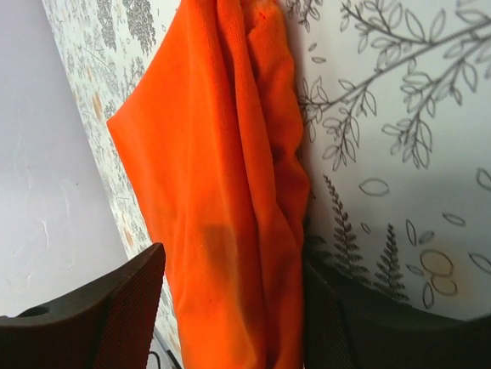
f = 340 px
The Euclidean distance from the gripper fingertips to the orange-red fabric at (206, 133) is 53 millimeters.
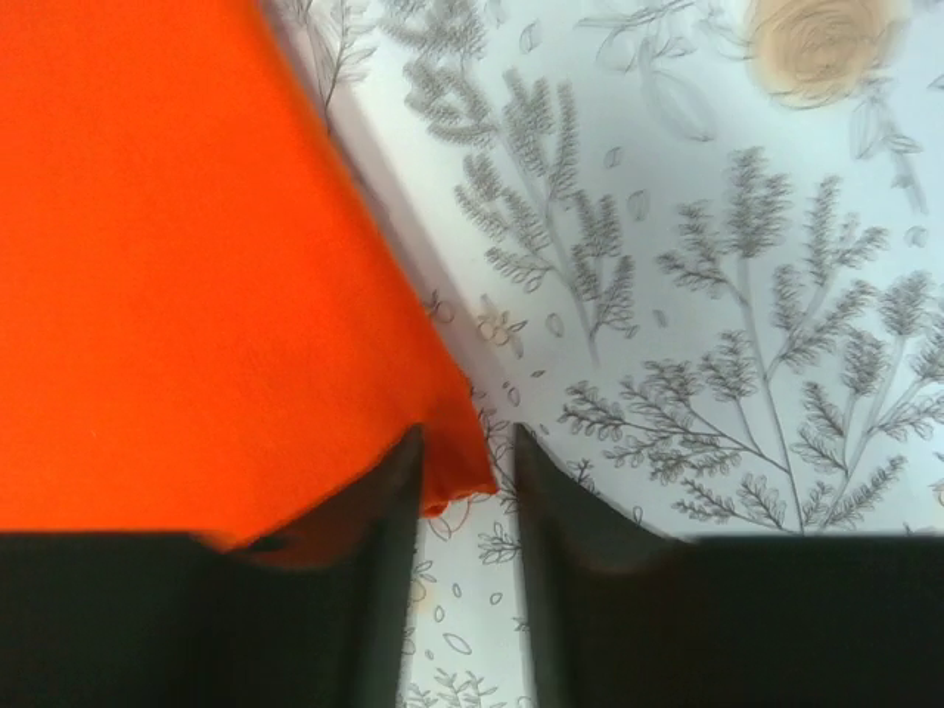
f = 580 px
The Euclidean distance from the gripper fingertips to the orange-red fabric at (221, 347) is 78 millimeters.
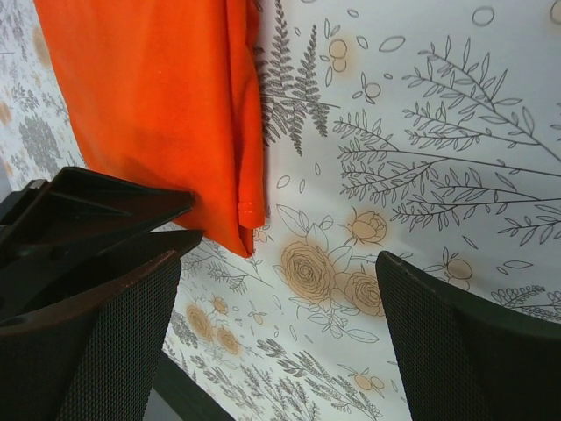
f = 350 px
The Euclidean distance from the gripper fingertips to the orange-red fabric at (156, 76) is 132 millimeters.
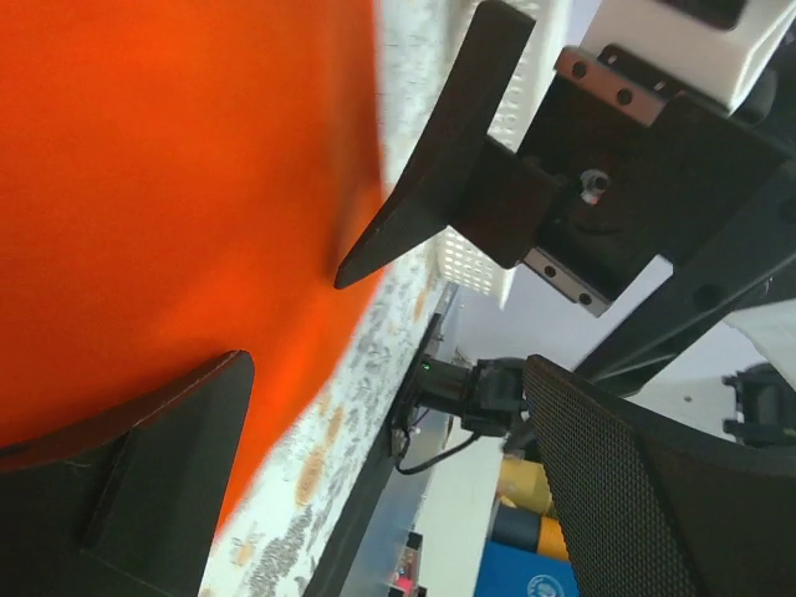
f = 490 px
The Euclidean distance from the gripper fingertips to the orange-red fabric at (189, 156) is 80 millimeters.
